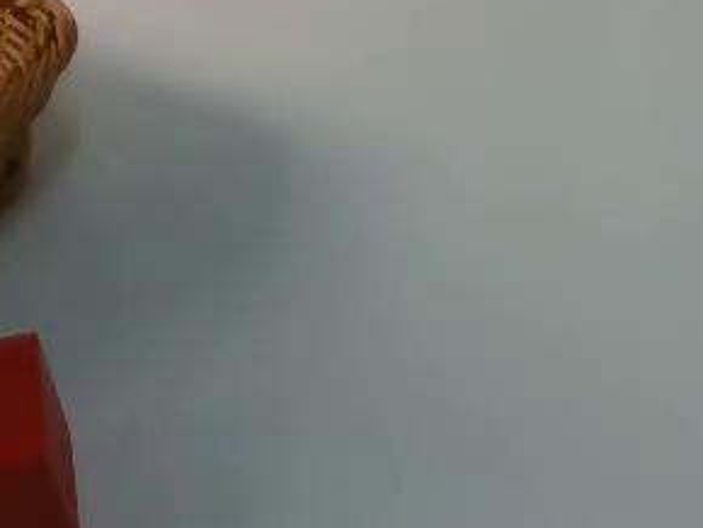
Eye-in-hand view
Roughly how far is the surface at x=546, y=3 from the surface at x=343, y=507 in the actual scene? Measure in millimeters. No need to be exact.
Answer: 275mm
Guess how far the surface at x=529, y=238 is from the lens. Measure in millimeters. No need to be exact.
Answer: 542mm
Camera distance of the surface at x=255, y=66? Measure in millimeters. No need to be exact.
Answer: 623mm
